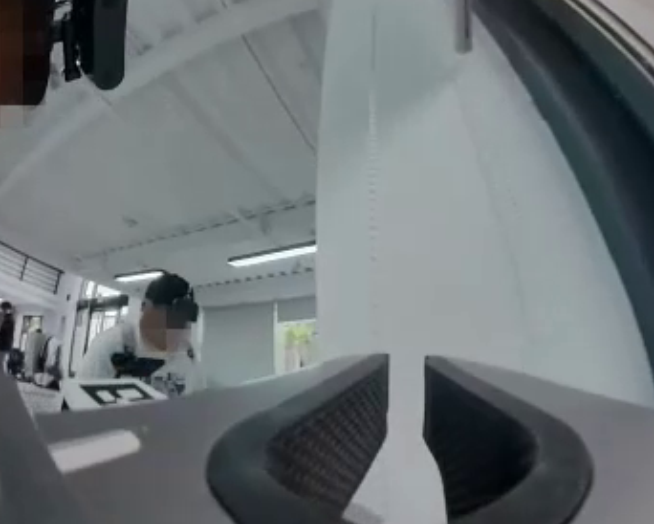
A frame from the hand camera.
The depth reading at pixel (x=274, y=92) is 1.70 m.
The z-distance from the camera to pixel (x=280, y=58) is 1.46 m.
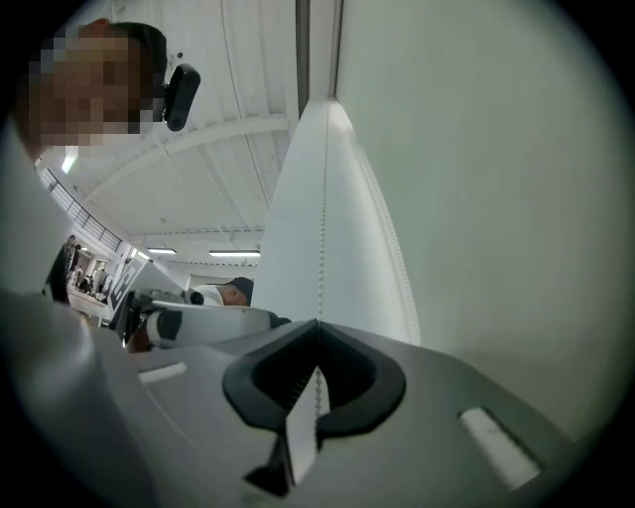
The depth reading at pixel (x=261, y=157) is 1.48 m.
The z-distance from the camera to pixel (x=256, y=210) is 2.27 m.
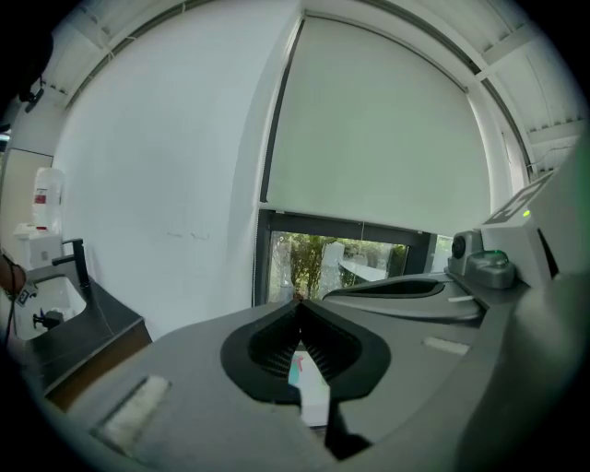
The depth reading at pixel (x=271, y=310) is 0.09 m.
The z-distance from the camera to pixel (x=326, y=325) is 0.07 m.
